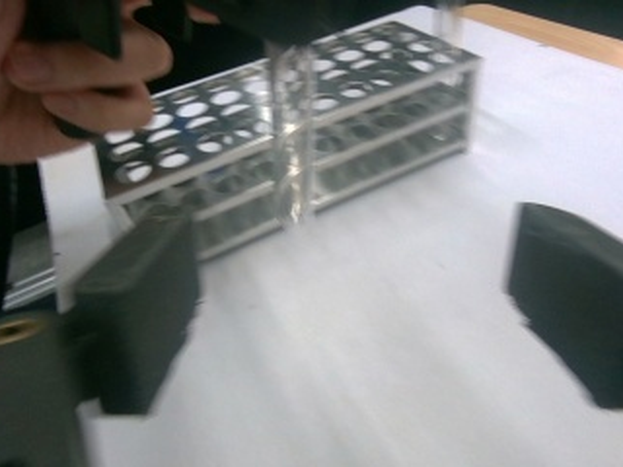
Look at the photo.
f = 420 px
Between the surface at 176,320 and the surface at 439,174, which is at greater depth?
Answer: It would be the surface at 439,174.
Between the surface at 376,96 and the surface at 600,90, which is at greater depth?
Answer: It would be the surface at 600,90.
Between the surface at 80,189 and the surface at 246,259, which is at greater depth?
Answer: It would be the surface at 80,189.
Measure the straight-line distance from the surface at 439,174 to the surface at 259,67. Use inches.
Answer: Best guess: 6.0 inches.
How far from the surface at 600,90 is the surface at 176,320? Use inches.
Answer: Estimated: 16.2 inches.
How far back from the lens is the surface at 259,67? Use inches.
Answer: 12.2 inches from the camera.
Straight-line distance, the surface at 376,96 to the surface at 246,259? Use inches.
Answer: Somewhere around 5.1 inches.
